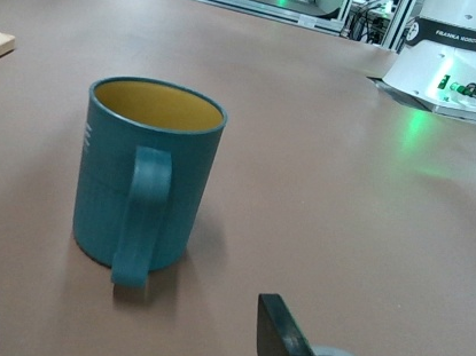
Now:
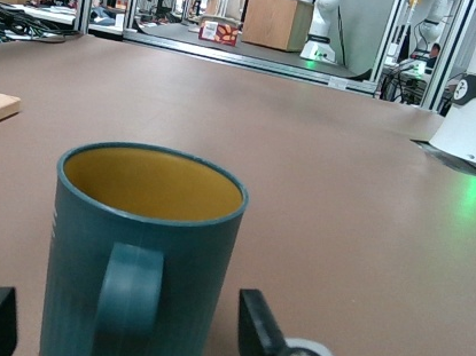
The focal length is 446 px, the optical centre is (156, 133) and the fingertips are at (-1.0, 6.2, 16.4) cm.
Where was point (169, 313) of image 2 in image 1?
[173, 194]
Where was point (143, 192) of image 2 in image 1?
[152, 113]
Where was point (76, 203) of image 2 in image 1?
[107, 118]
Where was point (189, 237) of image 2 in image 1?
[188, 142]
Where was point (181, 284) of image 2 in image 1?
[182, 175]
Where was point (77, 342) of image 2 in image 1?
[106, 217]
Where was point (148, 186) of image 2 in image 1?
[154, 109]
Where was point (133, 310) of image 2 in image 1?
[155, 188]
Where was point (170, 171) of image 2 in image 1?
[168, 98]
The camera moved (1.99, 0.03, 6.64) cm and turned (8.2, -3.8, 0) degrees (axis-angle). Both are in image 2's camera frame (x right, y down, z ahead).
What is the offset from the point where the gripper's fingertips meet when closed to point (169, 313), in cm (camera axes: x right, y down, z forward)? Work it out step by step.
Same point in image 1: (173, 194)
Lens distortion: small
Without the rotation = (173, 194) rotated by (-8.2, 3.8, 0) degrees = (204, 261)
Parallax in y = 261 - 313 = -52 px
Pixels from centre = 261 - 133 = 128 px
Depth = (focal length * move down - pixels from centre * move ahead) / parallax = (446 * 0.03 - 128 * 6.64) / (-52) = (13.38 - 849.92) / (-52) = -836.54 / (-52) = 16.1 cm
Right of the camera = (x - centre x) * depth / focal length = (169 - 156) * 16.1 / 446 = 0.5 cm
Down from the camera = (y - centre y) * depth / focal length = (313 - 133) * 16.1 / 446 = 6.5 cm
Offset = (right, down, depth) - fingertips = (0.5, 6.5, 16.1) - (-1.0, 6.2, 16.4) = (1.5, 0.3, -0.3) cm
Would closing now pinch that exact spot? yes
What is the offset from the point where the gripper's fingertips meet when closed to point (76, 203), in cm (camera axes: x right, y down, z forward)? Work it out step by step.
Same point in image 1: (107, 118)
Lens distortion: small
Without the rotation = (107, 118) rotated by (-8.2, 3.8, 0) degrees = (137, 182)
Parallax in x = 137 - 76 = 61 px
Pixels from centre = 137 - 156 = -19 px
Depth = (focal length * move right - pixels from centre * move ahead) / parallax = (446 * 1.99 - (-19) * 6.64) / 61 = (887.54 - (-126.16)) / 61 = 1013.7 / 61 = 16.6 cm
Right of the camera = (x - centre x) * depth / focal length = (76 - 156) * 16.6 / 446 = -3.0 cm
Down from the camera = (y - centre y) * depth / focal length = (203 - 133) * 16.6 / 446 = 2.6 cm
Offset = (right, down, depth) - fingertips = (-3.0, 2.6, 16.6) - (-1.0, 6.2, 16.4) = (-2.0, -3.6, 0.2) cm
Would closing now pinch that exact spot? no
